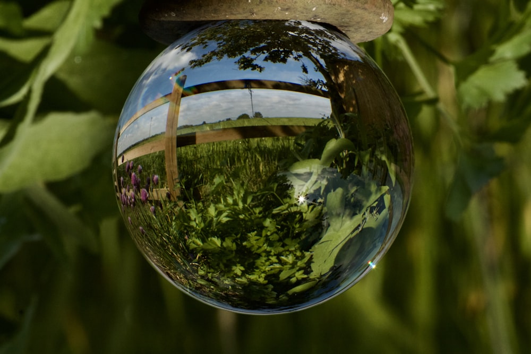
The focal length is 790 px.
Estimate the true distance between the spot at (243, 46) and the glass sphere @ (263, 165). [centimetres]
about 3.3 cm

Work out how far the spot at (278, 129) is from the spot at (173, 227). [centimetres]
about 4.2 cm

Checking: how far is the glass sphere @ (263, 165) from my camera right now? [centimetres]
about 20.4 cm

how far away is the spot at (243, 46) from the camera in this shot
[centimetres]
about 21.0 cm

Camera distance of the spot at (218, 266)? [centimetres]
about 22.0 cm

